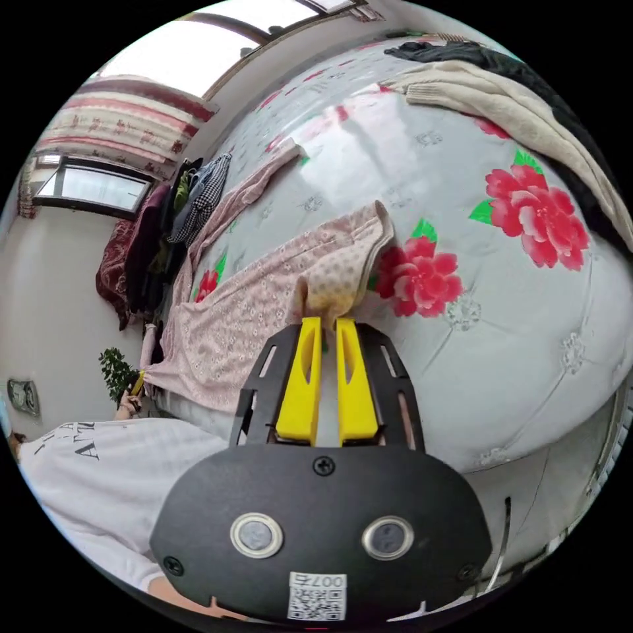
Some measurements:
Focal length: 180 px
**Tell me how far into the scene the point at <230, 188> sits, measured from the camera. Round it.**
~0.45 metres

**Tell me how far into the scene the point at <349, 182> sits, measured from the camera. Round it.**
~0.19 metres

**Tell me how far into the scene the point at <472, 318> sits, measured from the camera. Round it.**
~0.11 metres

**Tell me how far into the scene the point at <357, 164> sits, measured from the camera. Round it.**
~0.19 metres

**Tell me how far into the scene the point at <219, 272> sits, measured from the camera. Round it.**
~0.37 metres

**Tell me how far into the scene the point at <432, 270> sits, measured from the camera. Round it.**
~0.14 metres

